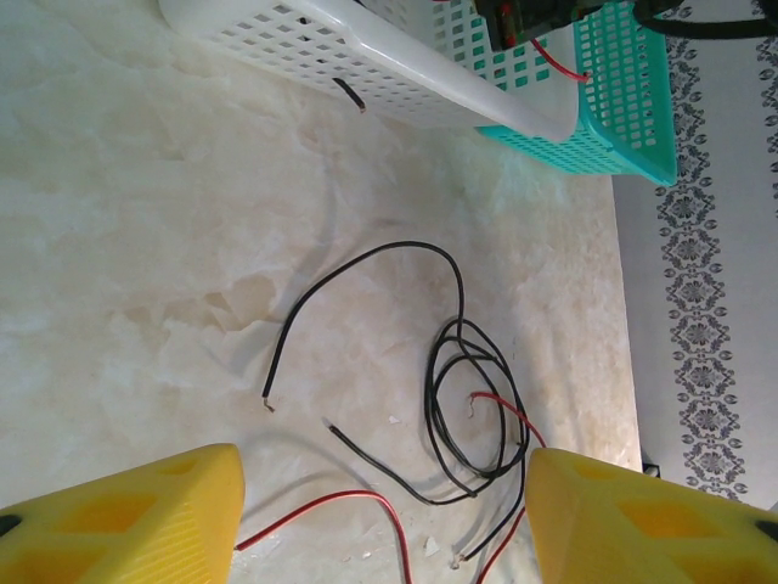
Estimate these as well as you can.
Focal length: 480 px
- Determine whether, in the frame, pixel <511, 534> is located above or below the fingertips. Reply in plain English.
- Pixel <511, 534> appears below the fingertips in the frame.
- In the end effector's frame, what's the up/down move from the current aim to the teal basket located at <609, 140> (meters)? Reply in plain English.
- Moving 0.022 meters up aligns it.
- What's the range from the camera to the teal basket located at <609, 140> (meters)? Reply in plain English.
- Its depth is about 0.348 meters.
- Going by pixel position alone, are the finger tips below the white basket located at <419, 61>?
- Yes.
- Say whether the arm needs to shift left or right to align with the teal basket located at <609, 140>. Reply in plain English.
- Confirmed: right.
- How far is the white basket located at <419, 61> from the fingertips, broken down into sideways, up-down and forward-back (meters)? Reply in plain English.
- The move is 0.014 meters to the right, 0.073 meters up and 0.142 meters forward.
